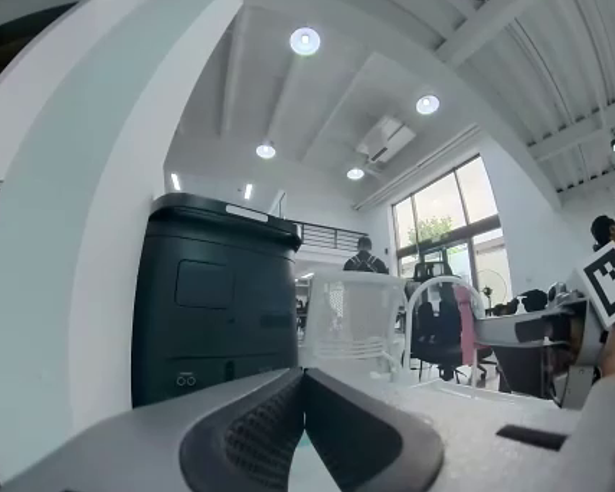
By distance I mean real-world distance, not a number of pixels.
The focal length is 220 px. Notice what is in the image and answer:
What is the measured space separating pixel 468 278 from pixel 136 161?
19.402 feet

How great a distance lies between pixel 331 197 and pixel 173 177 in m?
4.532

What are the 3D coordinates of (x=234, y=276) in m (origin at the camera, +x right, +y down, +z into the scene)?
(-0.207, 0.086, 0.587)

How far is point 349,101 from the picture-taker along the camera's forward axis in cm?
441.4

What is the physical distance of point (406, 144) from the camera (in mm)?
5345

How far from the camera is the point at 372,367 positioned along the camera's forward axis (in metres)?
0.886

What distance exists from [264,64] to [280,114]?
1.225m

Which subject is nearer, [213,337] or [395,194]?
[213,337]

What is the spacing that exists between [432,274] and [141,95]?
2.014 meters

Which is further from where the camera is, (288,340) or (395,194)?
(395,194)

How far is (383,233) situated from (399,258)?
0.875 meters

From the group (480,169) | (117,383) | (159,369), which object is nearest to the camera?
(117,383)

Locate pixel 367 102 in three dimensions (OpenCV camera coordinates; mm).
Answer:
(1359, -3223, 4393)

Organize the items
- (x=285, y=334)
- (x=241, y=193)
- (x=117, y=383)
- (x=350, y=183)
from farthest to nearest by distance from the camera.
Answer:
(x=350, y=183)
(x=241, y=193)
(x=285, y=334)
(x=117, y=383)

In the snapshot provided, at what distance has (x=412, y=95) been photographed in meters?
4.009

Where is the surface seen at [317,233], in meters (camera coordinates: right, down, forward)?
(0.287, -0.350, 6.144)

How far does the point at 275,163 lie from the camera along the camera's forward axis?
6.110 m

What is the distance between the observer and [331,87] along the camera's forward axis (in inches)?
163.31

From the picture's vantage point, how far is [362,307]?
89.3 cm

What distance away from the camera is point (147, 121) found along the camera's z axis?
334 mm

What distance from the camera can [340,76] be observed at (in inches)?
154.15

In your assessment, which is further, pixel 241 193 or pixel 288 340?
pixel 241 193

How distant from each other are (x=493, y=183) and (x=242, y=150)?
6128 mm
